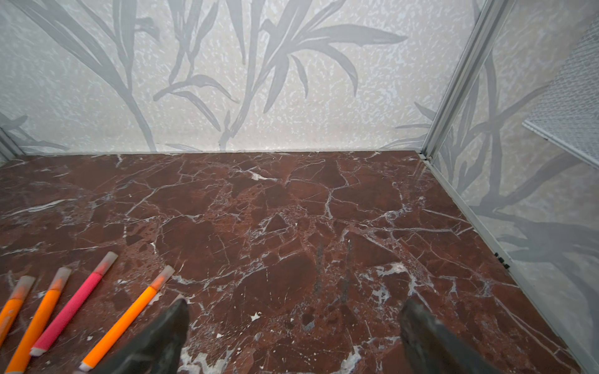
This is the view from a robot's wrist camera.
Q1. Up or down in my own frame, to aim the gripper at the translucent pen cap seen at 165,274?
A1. Down.

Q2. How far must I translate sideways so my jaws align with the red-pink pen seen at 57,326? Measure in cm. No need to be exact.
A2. Left 31 cm.

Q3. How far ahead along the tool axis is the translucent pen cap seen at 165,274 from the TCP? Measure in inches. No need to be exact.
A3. 7 in.

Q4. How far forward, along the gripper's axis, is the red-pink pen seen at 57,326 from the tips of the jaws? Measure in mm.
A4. 113 mm.

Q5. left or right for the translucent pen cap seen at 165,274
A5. Left.

